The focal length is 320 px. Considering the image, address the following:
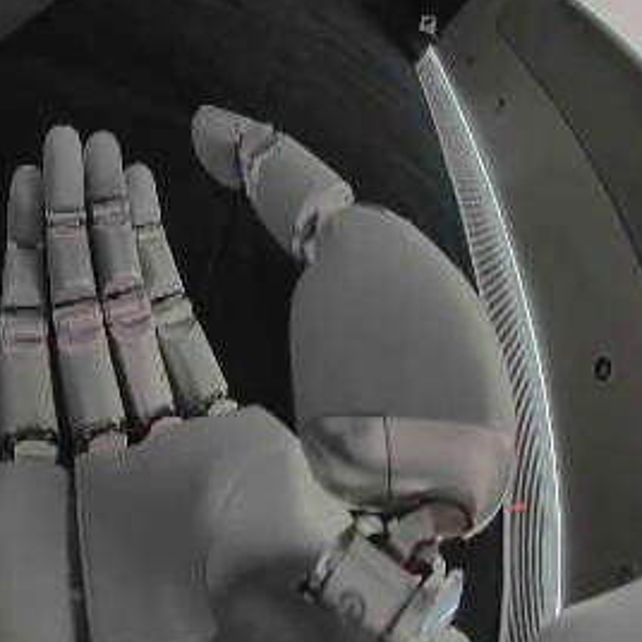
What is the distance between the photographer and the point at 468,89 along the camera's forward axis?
1815 millimetres

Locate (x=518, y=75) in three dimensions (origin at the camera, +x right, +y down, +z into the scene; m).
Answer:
(1.141, -0.950, 1.417)

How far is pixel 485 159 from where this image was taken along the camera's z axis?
63.89 inches

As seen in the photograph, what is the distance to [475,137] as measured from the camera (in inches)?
67.45

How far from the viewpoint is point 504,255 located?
1415 millimetres

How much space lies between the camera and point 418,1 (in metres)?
2.005

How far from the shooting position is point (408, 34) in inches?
87.19

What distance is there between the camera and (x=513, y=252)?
136.4 cm

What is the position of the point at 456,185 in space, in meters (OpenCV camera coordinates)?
(0.829, -0.594, 1.818)

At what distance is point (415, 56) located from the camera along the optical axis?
2327 millimetres

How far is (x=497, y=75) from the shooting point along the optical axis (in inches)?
62.05
